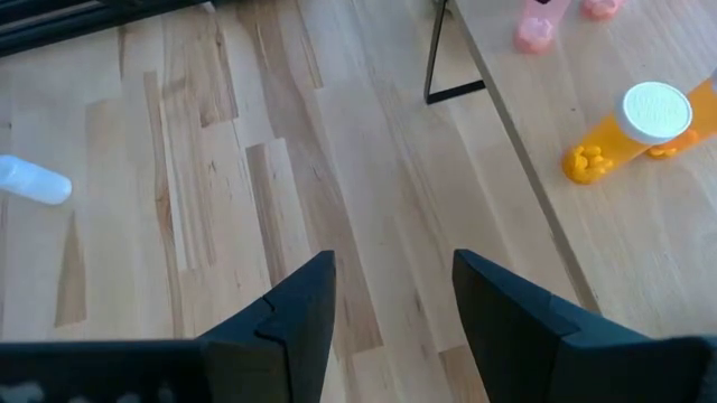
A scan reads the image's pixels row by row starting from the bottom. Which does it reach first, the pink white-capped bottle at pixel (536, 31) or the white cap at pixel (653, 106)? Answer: the white cap
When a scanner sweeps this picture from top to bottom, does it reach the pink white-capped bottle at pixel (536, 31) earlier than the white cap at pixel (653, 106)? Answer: yes
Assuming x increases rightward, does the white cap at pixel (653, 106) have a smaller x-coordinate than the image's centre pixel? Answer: no
